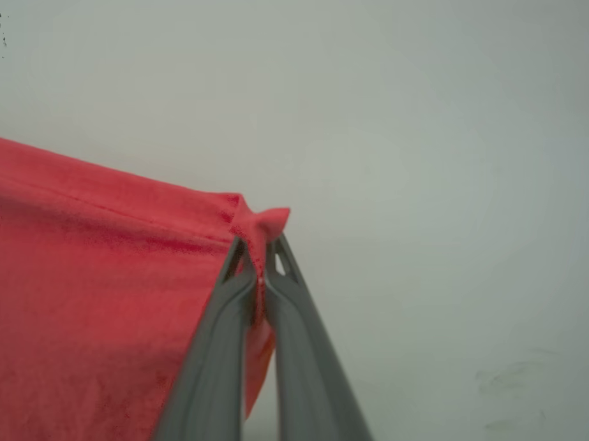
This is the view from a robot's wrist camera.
[request] What's the distance to point [140, 116] from the camera position in cm? Digits only.
[reply] 33.8
[request] How far back from the lens is point [348, 162] in cm? Digits only.
[reply] 35.1
[request] Based on this photo, what's the distance between point [435, 72] and point [140, 116] in cm? Digits only.
[reply] 31.7
[request] Work out how far point [435, 72] is from the camera's viewpoint. Give it in cm. Digits only.
[reply] 32.3
[request] What's the range from the camera to point [457, 158] in cm? Digits only.
[reply] 34.8
[request] In three-dimensional space, how far apart are point [457, 158] and point [242, 112] in cm? Digits only.
[reply] 23.4
[request] What's the distance from my viewpoint to point [266, 177] in cm? Digits only.
[reply] 35.7
